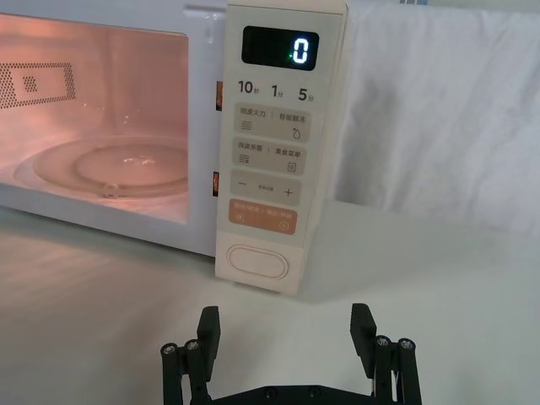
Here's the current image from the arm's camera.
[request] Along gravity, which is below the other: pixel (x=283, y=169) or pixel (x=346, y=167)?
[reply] pixel (x=346, y=167)
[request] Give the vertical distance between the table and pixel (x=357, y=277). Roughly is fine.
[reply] ~0 centimetres
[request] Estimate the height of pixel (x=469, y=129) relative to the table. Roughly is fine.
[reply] ~13 centimetres
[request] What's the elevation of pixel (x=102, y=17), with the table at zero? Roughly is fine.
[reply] ~23 centimetres
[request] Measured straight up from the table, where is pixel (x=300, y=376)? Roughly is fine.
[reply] ~0 centimetres
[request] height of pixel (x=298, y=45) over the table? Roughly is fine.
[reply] ~22 centimetres
